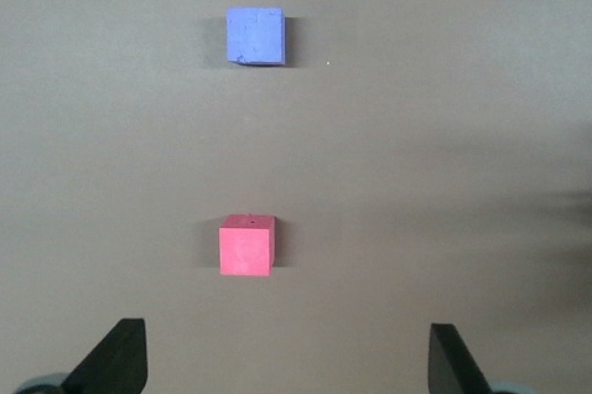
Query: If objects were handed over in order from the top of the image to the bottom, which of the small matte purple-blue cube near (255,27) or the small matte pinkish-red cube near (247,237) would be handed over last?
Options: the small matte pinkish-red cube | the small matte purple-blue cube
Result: the small matte pinkish-red cube
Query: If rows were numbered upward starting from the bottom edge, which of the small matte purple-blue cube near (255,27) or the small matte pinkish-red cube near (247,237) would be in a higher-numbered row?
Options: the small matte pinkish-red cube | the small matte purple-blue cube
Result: the small matte purple-blue cube
